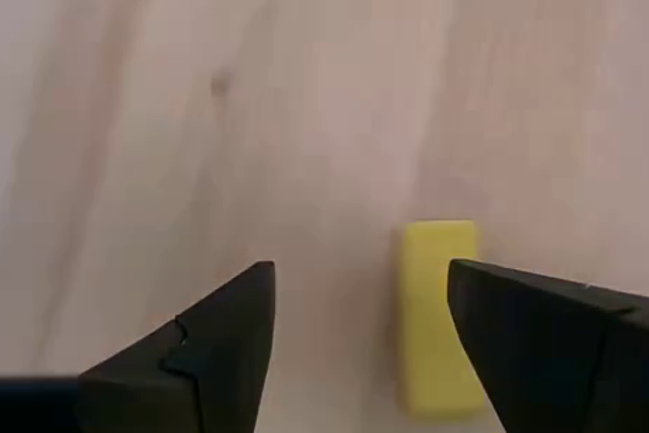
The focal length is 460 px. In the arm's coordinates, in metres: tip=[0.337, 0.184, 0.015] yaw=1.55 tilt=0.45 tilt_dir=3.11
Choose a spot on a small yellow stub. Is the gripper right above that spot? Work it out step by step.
Small yellow stub: pixel (438, 318)
Where the gripper would land: (360, 275)
Offset right in the image ≈ 0.020 m
Offset up in the image ≈ -0.011 m
Image right, in the arm's axes = (cos(yaw), sin(yaw)) = (cos(1.55), sin(1.55)) = (0.021, 1.000)
Image up, in the arm's axes = (-sin(yaw), cos(yaw)) = (-1.000, 0.021)
Move = offset right · image right + offset up · image up = 0.020 · (0.021, 1.000) + (-0.011) · (-1.000, 0.021) = (0.011, 0.020) m
Target = tip + move = (0.337, 0.184) + (0.011, 0.020) = (0.348, 0.204) m
Length of the move = √(0.011² + 0.020²) = 0.023 m
Lined up (within 0.02 m)? 0.023 ≥ 0.02, so no
